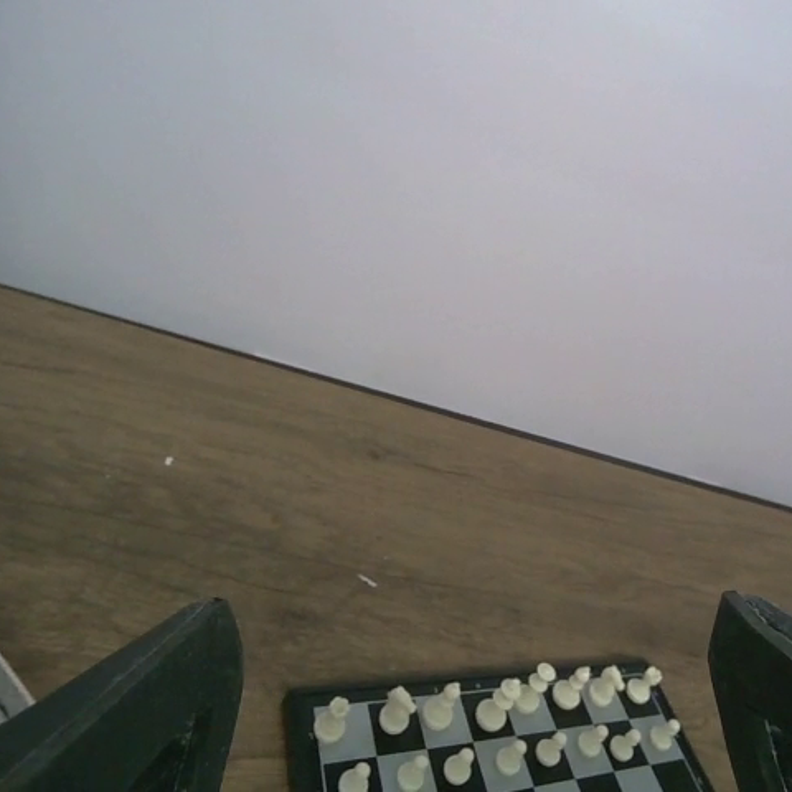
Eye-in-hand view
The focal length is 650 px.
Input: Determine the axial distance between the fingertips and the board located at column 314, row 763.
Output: approximately 6.6 inches
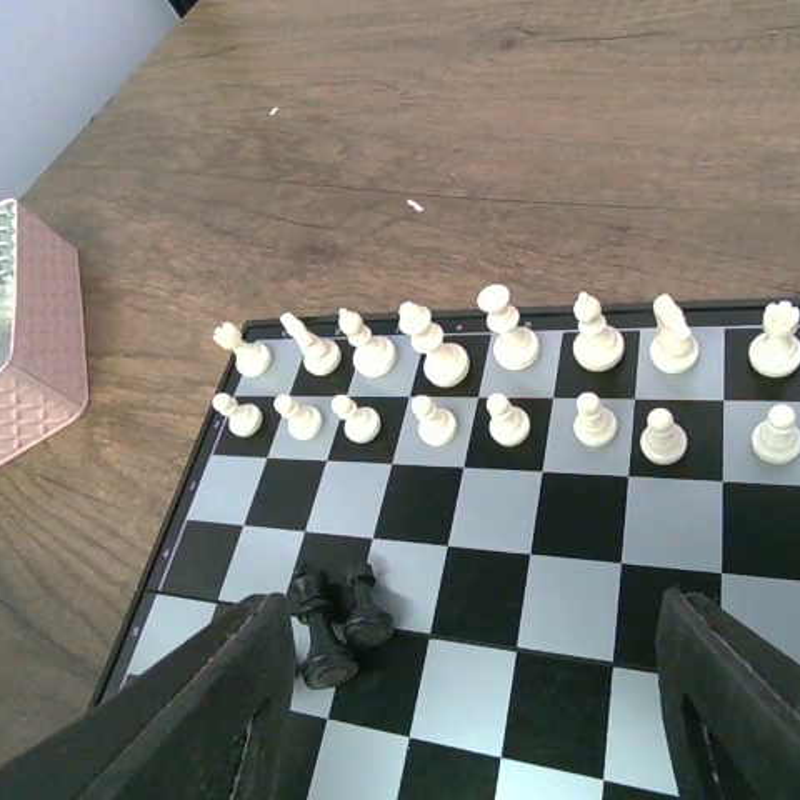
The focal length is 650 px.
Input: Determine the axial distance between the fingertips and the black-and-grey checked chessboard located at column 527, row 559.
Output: approximately 4.4 inches
